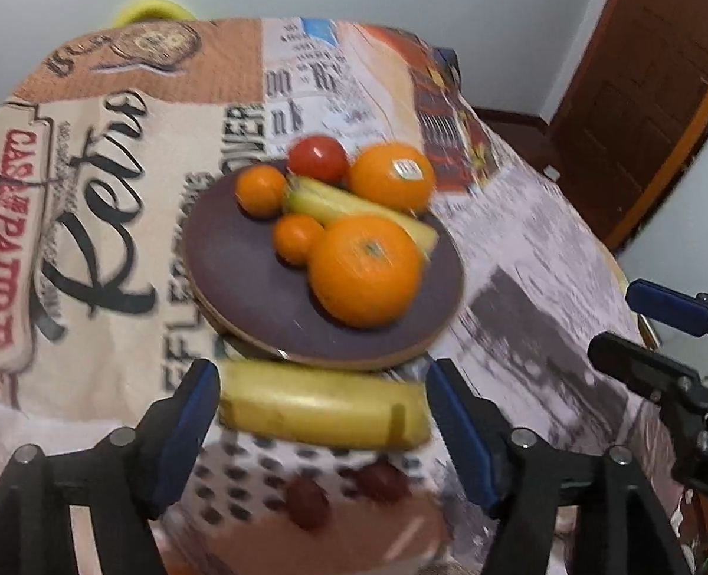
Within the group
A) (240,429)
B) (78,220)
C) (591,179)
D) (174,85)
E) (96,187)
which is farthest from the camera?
(591,179)

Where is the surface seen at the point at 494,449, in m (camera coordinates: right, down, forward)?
(0.034, 0.038, 0.075)

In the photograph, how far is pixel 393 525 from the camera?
15.4 centimetres

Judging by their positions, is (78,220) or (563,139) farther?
(563,139)

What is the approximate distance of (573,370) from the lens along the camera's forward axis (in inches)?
9.46

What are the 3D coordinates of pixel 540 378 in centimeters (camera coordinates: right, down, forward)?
(13.5, 6.6, 23.1)

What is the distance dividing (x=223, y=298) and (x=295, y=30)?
0.46 meters

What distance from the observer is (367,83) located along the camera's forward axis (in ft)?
1.29

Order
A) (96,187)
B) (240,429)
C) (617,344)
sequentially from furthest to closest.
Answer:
(96,187)
(240,429)
(617,344)

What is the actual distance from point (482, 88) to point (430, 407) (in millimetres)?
1927

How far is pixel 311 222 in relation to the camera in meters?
0.23

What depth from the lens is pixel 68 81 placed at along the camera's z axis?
0.890 ft

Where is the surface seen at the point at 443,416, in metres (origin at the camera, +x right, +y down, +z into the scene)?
(0.027, 0.038, 0.101)

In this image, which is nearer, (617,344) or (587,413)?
(617,344)

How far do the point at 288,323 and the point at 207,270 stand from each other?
57mm

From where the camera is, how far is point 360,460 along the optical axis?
0.17 m

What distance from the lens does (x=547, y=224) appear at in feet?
1.09

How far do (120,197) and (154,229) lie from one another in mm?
54

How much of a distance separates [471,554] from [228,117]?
1.374 feet

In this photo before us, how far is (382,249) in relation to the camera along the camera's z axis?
191 mm

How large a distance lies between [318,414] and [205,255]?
0.12 m

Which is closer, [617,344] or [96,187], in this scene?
[617,344]

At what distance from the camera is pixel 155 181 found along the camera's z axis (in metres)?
0.26
